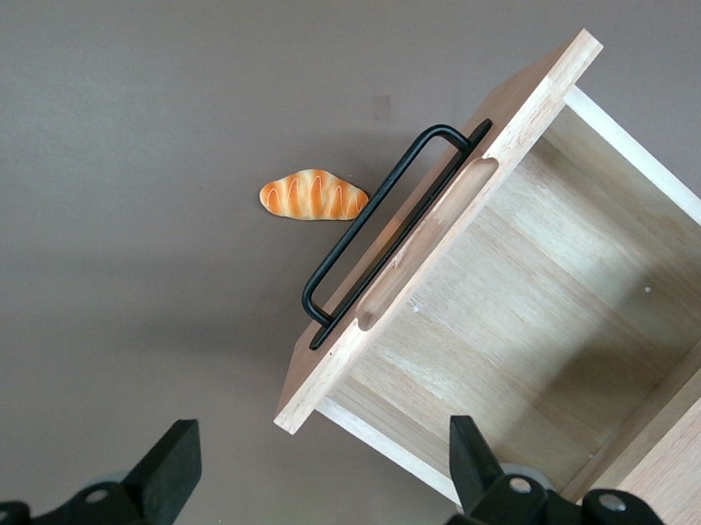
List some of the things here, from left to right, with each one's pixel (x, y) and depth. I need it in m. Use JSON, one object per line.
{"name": "toy bread", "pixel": [306, 194], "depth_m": 0.519}
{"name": "wooden drawer", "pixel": [549, 298], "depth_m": 0.372}

